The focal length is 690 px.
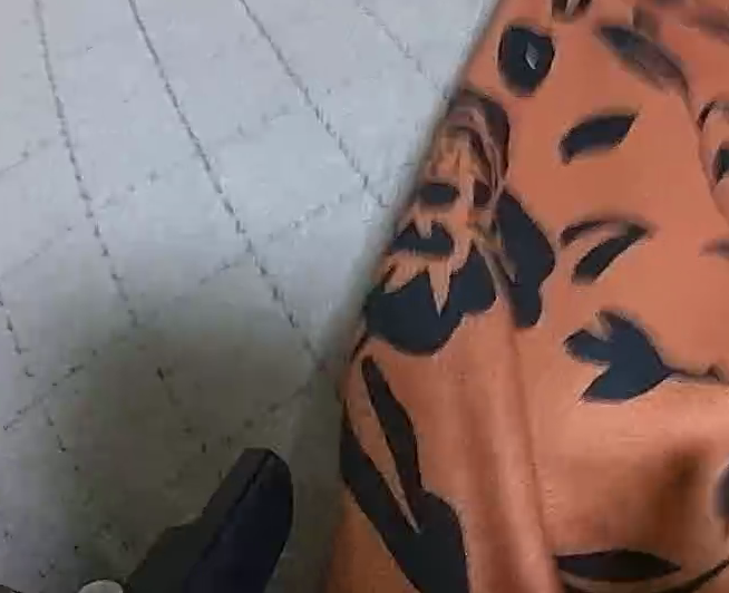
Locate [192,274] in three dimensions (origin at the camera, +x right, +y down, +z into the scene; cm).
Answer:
(-4.7, -0.5, 18.1)

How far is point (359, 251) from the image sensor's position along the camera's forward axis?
0.593 ft

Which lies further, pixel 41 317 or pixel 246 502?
pixel 41 317

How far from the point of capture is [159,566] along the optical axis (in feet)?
0.28

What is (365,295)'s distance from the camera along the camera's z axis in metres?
0.17

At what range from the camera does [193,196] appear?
19.2 centimetres

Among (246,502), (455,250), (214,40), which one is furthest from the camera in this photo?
(214,40)

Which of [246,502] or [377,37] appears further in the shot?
[377,37]

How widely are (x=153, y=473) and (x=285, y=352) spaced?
45 millimetres

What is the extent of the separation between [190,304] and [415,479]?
0.08 m

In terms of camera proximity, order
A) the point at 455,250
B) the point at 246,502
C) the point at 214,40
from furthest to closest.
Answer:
the point at 214,40, the point at 455,250, the point at 246,502

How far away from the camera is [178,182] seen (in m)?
0.20

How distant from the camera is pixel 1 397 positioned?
167 millimetres

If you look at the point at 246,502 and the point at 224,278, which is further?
the point at 224,278

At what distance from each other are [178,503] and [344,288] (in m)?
0.07

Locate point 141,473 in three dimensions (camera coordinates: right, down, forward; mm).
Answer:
(-56, 42, 158)

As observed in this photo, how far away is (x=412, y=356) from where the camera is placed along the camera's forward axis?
5.88 inches

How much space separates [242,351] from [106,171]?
7.6 cm

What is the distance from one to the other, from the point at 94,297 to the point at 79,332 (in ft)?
0.04

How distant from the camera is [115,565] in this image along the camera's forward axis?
148mm

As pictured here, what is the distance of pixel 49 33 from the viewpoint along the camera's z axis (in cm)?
22.9

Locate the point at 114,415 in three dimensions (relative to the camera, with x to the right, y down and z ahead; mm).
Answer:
(-64, 30, 165)

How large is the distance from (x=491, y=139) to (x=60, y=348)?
0.426 feet
